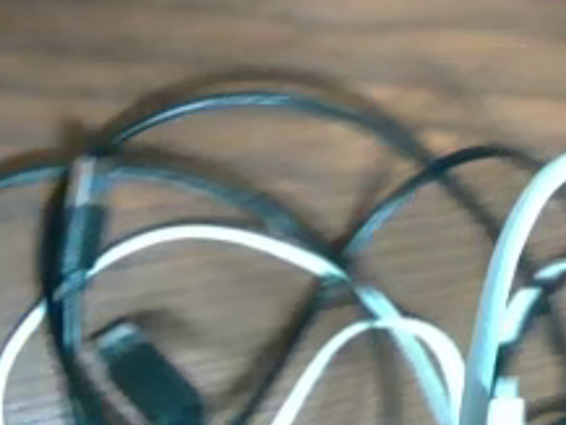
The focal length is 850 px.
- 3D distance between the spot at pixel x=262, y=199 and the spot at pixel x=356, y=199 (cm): 3.2
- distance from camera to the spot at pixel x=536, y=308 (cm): 30.5
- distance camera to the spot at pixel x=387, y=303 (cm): 28.4
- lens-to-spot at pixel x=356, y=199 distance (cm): 28.4
